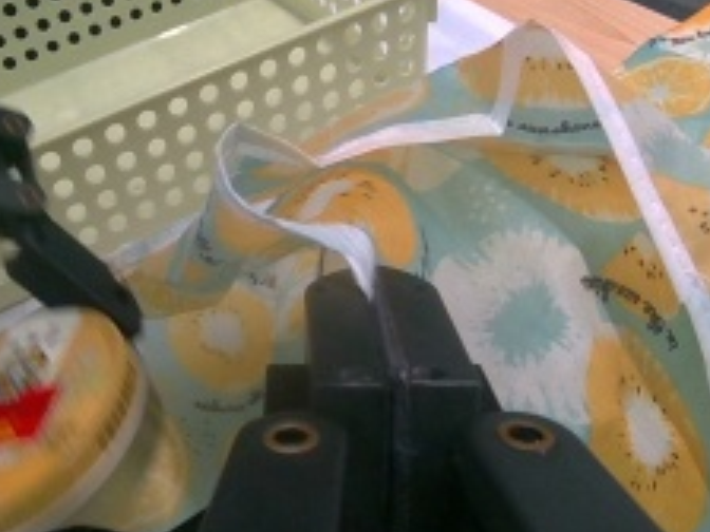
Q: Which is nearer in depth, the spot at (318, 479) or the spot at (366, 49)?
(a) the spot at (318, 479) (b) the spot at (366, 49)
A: a
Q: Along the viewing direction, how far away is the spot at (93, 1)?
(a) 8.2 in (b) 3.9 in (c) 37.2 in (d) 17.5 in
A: d
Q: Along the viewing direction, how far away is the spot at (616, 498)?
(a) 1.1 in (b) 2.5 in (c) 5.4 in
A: b
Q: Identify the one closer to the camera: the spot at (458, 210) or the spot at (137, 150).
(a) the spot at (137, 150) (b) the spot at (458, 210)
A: b
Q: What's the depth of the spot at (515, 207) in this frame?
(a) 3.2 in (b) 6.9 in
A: b
